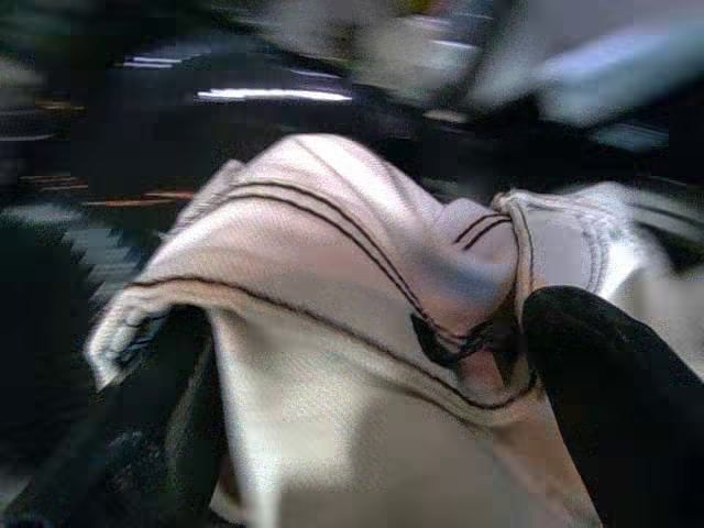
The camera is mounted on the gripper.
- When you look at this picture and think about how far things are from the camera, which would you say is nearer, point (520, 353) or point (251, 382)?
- Point (251, 382)
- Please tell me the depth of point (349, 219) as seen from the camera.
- 0.093 metres
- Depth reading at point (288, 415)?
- 0.076 metres
